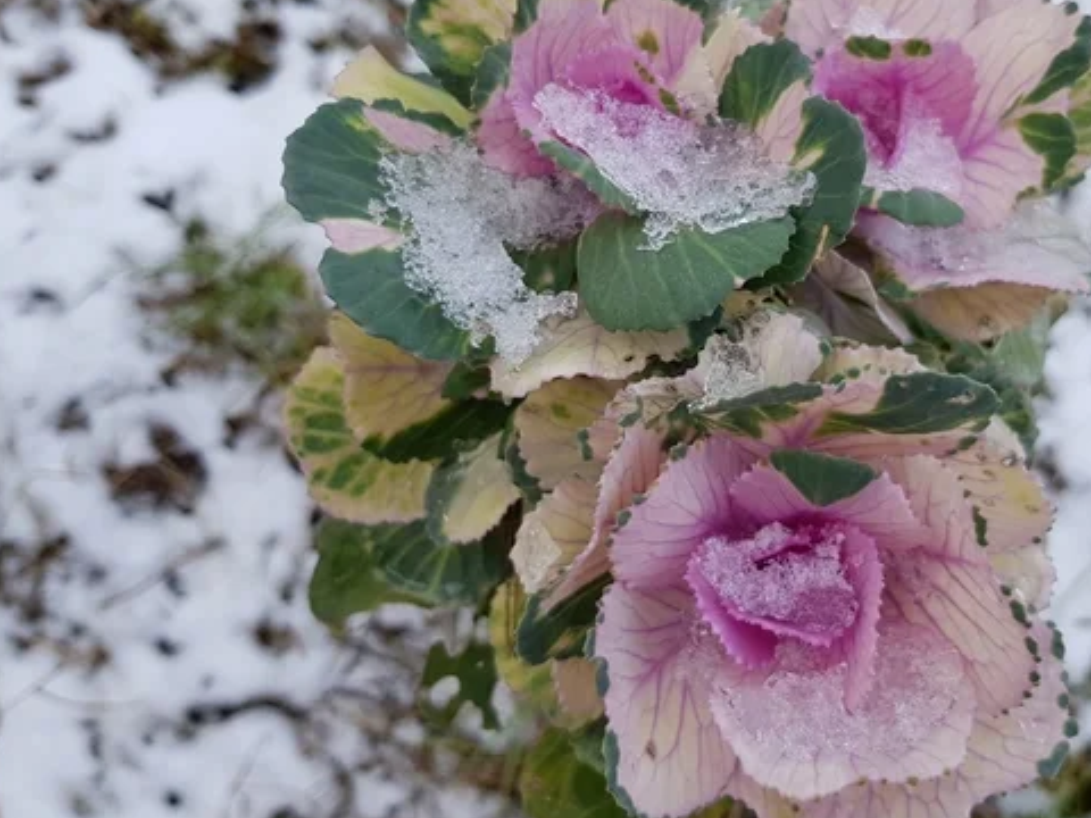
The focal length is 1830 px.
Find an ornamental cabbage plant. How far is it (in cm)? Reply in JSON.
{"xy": [708, 369], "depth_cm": 43.7}
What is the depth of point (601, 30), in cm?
44.2
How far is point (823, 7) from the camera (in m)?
0.477
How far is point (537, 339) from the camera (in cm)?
45.1
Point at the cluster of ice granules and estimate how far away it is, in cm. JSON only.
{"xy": [673, 164], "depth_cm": 44.5}
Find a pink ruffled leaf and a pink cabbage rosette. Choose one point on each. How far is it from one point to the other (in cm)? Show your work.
Pink ruffled leaf: pixel (839, 732), depth: about 43.5 cm
Pink cabbage rosette: pixel (821, 598), depth: about 43.3 cm
Gap across the image: about 3.2 cm
Depth gap = 43.5 - 43.3 = 0.2 cm
Distance = sqrt(gap across the image^2 + depth gap^2) = sqrt(3.2^2 + 0.2^2) = 3.2 cm
